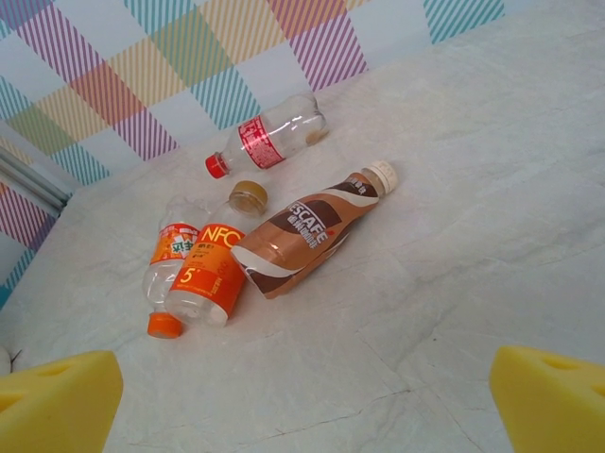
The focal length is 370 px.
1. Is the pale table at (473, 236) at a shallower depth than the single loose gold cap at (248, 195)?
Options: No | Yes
Yes
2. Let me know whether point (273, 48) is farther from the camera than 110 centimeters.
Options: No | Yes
No
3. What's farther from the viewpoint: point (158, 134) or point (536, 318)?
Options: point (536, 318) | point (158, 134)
point (158, 134)
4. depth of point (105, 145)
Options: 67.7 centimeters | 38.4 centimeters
67.7 centimeters
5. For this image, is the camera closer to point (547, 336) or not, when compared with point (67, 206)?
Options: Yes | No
Yes
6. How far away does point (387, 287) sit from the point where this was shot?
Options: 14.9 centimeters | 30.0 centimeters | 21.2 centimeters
30.0 centimeters
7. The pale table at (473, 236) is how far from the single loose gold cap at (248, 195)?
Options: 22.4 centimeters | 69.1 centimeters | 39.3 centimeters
22.4 centimeters
